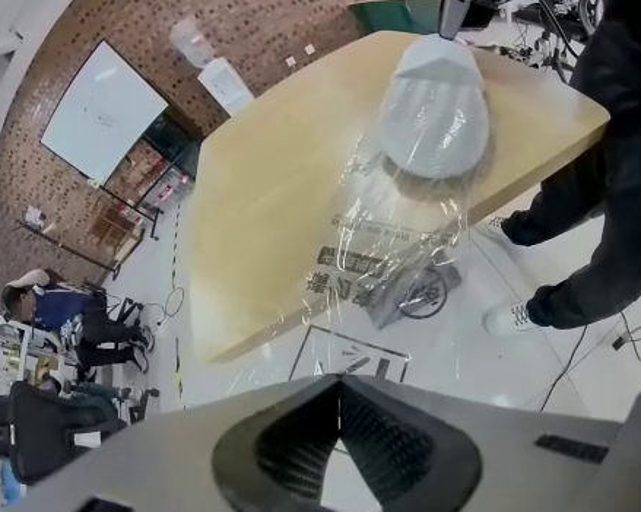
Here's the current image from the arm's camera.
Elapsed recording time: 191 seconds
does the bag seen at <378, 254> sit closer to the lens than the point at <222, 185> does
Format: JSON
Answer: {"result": true}
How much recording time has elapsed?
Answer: The elapsed recording time is 191 seconds.
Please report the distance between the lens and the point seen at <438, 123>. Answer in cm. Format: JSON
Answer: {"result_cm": 19.3}
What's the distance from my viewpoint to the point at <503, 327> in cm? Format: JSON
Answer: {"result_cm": 60.9}
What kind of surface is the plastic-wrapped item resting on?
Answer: A light wooden tabletop
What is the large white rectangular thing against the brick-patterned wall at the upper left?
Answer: A whiteboard
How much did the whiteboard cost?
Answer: Can't tell from the photo
